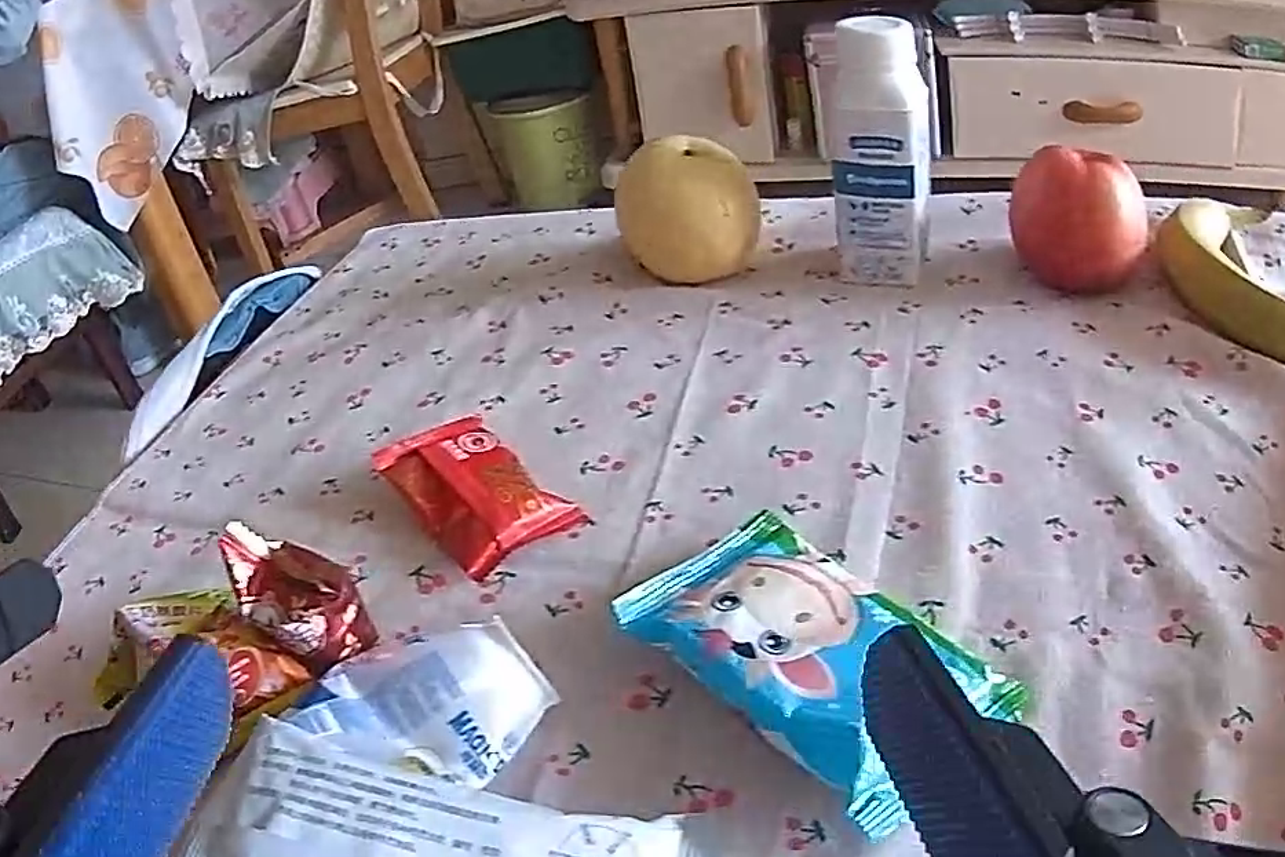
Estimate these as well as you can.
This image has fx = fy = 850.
On the image's horizontal axis, does the apple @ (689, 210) fall left or right of the banana?
Left.
right or left: where does the blue wrapper have to go to get to the banana?
Right.
Does the apple exceed the width that fits between gripper fingers opened to 10 centimetres? Return a boolean.
False
For the apple to reach the blue wrapper, which depth direction relative to the camera is needed: farther or closer?
Closer.
To land on the apple, should the blue wrapper move up or down on screen?
Up.
with the blue wrapper as reference, is the banana up or down in the image
Up.
